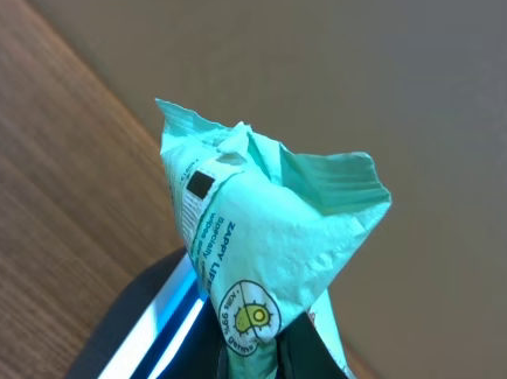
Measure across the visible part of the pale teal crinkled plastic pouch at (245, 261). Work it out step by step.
Physical size ≈ 4.5 cm
Endpoints: (225, 339), (276, 142)
Apparent size = √((276 − 225)² + (339 − 142)²) = 203 px
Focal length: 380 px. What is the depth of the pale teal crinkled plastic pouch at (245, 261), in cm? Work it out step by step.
Depth = focal length × physical size ÷ apparent size = 380 × 4.5 ÷ 203 = 8.4 cm
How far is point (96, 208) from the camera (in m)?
0.230
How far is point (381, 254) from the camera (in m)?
0.279
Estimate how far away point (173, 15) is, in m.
0.238
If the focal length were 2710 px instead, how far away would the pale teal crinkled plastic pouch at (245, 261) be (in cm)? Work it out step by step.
Depth = focal length × physical size ÷ apparent size = 2710 × 4.5 ÷ 203 = 60.1 cm
